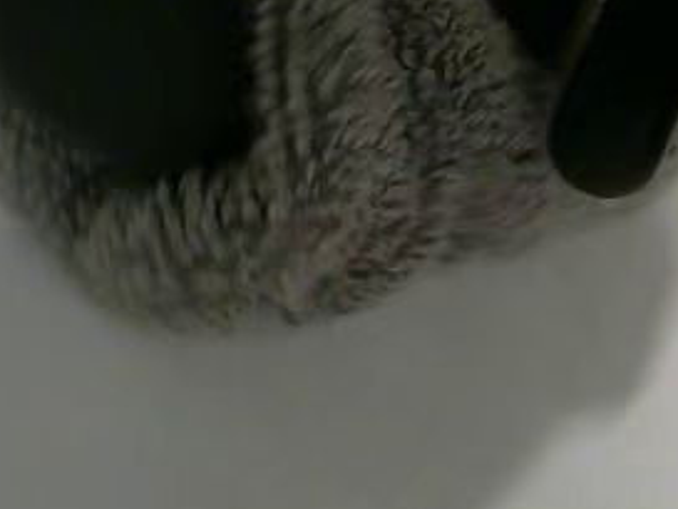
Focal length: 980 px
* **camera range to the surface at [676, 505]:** 13.8cm
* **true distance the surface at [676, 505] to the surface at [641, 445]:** 1.0cm
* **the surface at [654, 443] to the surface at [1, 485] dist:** 8.8cm
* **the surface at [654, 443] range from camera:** 14.2cm
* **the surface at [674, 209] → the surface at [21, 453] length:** 11.0cm
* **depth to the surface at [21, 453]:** 11.8cm
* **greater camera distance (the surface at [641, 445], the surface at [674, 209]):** the surface at [674, 209]
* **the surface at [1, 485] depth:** 11.6cm
